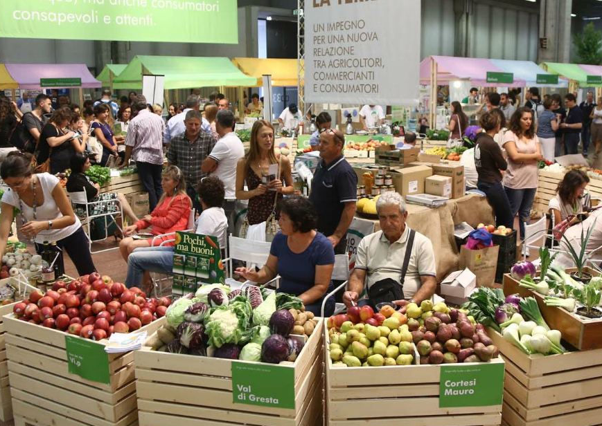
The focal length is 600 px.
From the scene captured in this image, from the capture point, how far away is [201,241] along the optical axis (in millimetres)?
3897

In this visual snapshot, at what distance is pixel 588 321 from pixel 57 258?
344 centimetres

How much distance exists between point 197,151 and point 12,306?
3208mm

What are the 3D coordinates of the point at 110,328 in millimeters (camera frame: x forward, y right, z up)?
(3160, -968, -589)

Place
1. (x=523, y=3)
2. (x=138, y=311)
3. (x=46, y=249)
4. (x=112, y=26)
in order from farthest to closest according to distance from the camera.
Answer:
(x=523, y=3)
(x=112, y=26)
(x=46, y=249)
(x=138, y=311)

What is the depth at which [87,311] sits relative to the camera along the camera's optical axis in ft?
10.6

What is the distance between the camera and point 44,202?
4.08 meters

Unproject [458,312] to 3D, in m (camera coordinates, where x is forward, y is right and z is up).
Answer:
(2.90, 0.77, -0.49)

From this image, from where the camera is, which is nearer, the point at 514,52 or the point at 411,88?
the point at 411,88

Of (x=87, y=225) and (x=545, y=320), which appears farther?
(x=87, y=225)

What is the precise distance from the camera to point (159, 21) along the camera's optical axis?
877 centimetres

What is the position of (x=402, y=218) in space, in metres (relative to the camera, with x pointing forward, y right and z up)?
(3.68, 0.63, -0.03)

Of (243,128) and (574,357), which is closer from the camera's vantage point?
(574,357)

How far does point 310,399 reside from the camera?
3.01 meters

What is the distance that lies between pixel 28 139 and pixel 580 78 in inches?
629

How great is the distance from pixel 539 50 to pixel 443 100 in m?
4.67

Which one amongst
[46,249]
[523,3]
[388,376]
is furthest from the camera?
[523,3]

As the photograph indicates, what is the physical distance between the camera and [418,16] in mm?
4205

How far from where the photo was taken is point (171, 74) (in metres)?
16.8

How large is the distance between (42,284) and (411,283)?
2.30m

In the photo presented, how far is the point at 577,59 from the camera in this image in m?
37.7

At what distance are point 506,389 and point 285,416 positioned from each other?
1.10 meters

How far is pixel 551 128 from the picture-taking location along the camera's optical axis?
36.1 feet
